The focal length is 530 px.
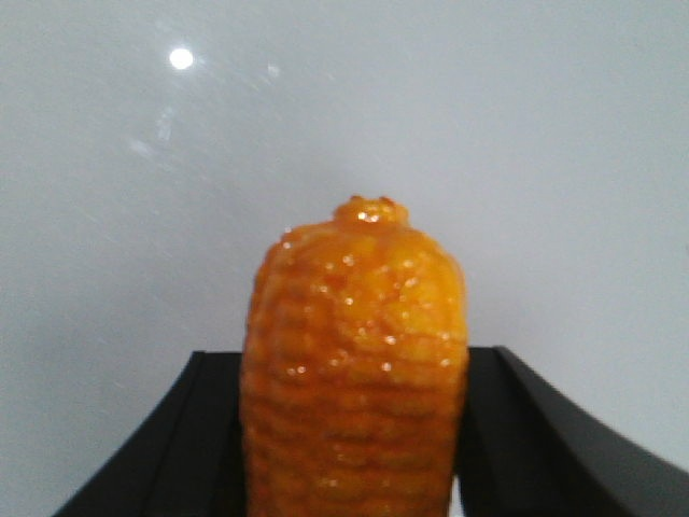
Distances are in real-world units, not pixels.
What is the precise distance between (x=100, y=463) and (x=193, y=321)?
47 mm

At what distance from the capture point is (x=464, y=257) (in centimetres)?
16.6

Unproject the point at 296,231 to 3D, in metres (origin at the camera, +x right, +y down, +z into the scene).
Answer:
(-0.008, -0.003, 0.100)

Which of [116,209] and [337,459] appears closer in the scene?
[337,459]

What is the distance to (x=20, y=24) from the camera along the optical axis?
0.169 m

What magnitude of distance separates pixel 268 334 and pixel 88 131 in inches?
4.42

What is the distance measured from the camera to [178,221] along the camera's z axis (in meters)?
0.163

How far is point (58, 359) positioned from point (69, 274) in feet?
0.082

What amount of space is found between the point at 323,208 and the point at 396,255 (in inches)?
3.08

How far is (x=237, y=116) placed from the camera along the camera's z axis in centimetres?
16.9

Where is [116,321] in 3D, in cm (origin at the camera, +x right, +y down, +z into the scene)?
(-6.6, 2.2, 15.8)

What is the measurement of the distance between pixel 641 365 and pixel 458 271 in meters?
0.068

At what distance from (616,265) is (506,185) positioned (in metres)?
0.042

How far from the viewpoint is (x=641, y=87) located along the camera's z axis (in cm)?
17.7

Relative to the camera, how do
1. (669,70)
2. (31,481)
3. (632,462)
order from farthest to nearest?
(669,70) > (31,481) > (632,462)

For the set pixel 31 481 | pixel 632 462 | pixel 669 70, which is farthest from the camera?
pixel 669 70

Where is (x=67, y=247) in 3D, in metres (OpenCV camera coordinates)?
(-0.082, 0.000, 0.160)

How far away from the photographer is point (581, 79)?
0.580 feet

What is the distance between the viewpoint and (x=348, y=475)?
8.6cm

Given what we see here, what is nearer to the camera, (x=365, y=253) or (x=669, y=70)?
(x=365, y=253)

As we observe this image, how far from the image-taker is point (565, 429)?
81 millimetres

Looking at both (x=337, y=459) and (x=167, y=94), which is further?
(x=167, y=94)

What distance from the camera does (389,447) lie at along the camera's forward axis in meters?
0.087
